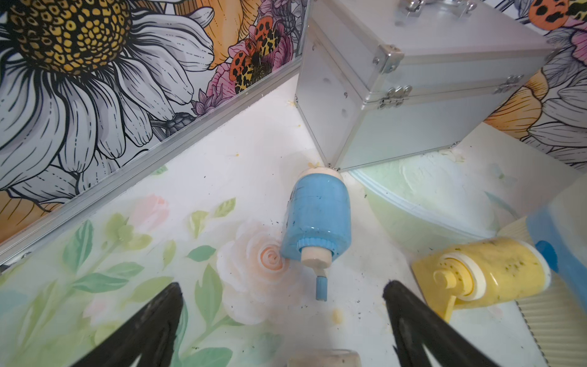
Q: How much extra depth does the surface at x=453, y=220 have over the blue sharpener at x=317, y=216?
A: Approximately 125 millimetres
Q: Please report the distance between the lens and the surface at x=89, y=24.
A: Approximately 198 millimetres
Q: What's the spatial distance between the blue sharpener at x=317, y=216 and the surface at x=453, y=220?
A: Approximately 239 millimetres
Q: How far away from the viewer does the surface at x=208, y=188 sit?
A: Approximately 267 millimetres
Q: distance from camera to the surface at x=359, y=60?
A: Approximately 203 millimetres
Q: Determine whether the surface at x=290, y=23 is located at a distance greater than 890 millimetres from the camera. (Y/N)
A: N
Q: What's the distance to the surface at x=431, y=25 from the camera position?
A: Approximately 226 millimetres
